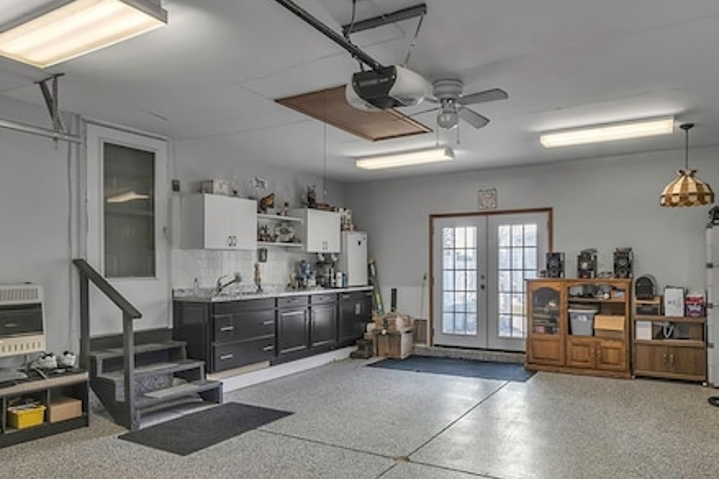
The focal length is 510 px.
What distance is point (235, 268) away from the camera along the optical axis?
673cm

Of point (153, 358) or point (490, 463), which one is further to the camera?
point (153, 358)

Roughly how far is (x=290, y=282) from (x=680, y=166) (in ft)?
17.8

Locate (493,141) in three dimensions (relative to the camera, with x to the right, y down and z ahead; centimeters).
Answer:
(156, -112, 582)

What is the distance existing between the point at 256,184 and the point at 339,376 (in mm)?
2790

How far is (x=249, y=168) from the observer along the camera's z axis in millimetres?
7039

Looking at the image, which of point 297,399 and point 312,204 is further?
point 312,204

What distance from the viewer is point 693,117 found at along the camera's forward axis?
15.3 ft

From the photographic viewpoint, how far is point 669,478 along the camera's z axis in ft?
9.72

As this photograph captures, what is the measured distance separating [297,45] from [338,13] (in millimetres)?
522

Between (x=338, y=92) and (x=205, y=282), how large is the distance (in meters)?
3.17

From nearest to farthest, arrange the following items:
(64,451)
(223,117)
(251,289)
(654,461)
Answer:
(654,461), (64,451), (223,117), (251,289)

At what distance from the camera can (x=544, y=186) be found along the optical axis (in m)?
6.98

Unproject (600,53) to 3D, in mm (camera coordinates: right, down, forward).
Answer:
(1636, -1255, 3381)

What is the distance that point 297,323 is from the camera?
6.73 m

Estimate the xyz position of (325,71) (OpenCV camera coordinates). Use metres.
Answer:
(-0.23, -1.21, 3.87)

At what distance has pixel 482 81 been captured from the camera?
3.92 meters

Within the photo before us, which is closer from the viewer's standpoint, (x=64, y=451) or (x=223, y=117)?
(x=64, y=451)

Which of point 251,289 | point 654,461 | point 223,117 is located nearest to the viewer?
point 654,461

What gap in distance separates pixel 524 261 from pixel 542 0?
489cm

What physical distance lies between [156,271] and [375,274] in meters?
3.69

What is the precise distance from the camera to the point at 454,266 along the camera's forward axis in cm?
778

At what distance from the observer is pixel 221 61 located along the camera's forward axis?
3.83 metres
